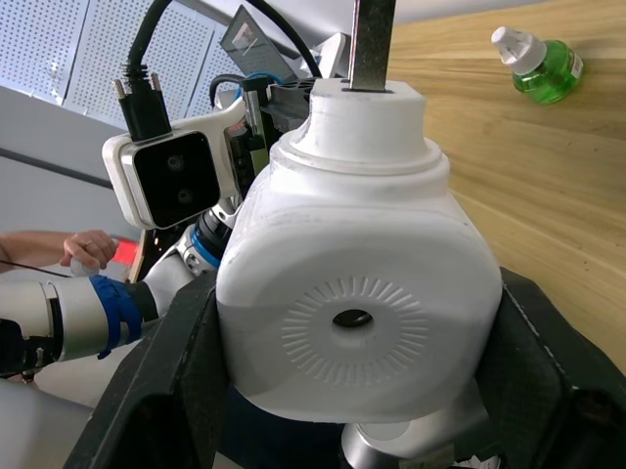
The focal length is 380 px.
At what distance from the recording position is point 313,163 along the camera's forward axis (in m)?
0.069

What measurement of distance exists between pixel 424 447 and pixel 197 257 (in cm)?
25.6

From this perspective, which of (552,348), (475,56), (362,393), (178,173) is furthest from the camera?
(475,56)

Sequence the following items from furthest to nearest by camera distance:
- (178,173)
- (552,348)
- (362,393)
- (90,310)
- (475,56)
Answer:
(475,56)
(90,310)
(178,173)
(362,393)
(552,348)

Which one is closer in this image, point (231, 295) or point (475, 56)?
point (231, 295)

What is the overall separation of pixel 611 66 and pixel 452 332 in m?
0.355

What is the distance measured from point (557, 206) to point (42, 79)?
1.215m

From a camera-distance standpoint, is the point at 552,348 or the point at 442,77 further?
the point at 442,77

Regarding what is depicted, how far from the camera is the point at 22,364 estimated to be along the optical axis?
26.6cm

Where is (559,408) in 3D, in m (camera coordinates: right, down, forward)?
(0.039, 0.028, 0.060)

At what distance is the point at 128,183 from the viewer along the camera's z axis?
189 mm

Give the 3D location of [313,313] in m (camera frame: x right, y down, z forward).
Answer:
(0.000, 0.016, 0.076)

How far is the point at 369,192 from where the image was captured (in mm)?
67

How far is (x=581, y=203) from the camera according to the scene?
305 millimetres

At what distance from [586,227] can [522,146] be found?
0.106 m

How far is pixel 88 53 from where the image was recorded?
998 millimetres

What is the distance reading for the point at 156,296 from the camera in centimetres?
31.8

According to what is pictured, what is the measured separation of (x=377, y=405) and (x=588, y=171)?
315 millimetres

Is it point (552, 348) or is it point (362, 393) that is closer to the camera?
point (552, 348)

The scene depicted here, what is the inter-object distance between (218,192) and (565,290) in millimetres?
272

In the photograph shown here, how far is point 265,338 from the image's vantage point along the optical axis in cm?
7.8

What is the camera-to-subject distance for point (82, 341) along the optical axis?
0.284 m

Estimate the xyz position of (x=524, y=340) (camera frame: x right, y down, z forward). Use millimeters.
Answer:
(37, 18, 66)
